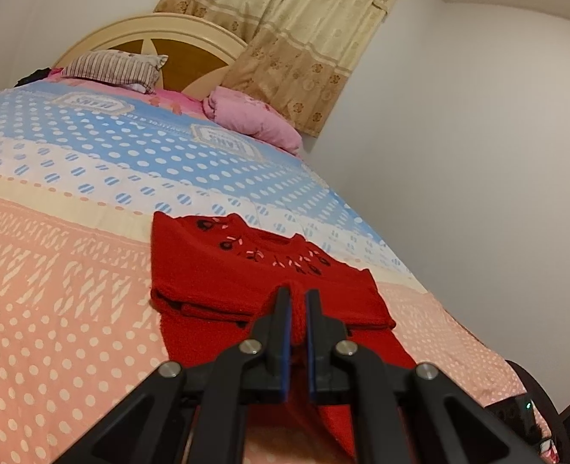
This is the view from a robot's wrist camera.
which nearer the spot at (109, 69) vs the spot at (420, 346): spot at (420, 346)
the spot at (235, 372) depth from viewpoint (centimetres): 6.4
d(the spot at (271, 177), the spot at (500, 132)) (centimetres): 131.9
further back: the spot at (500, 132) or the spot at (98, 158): spot at (500, 132)
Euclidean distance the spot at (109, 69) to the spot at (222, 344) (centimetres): 148.3
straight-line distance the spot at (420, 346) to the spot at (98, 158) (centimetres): 72.5
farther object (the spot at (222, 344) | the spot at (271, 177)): spot at (271, 177)
